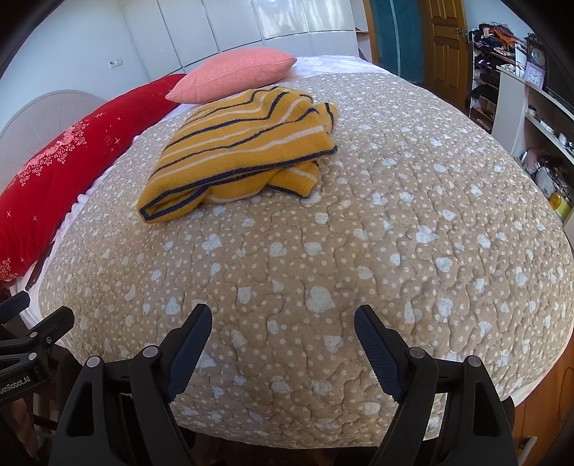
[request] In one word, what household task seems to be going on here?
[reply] Bedmaking
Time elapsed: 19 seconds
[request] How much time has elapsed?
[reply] 19 seconds have elapsed.
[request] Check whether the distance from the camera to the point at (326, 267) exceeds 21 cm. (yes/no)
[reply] No
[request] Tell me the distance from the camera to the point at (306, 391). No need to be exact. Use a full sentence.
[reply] Along the camera's viewing axis, the point at (306, 391) is 11 cm out.
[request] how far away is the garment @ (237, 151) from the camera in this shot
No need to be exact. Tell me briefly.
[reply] The depth of the garment @ (237, 151) is 17 cm.
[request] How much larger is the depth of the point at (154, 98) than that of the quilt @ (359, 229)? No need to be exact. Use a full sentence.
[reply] Seen from the camera, the point at (154, 98) lies further off than the quilt @ (359, 229) by about 49 cm.
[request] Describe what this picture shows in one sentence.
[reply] Two black grippers reach toward a bed spread with a beige heart-print cover, with a striped mustard cloth bundled on top and red and pink pillows nearby.
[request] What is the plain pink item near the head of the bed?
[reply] A pillow
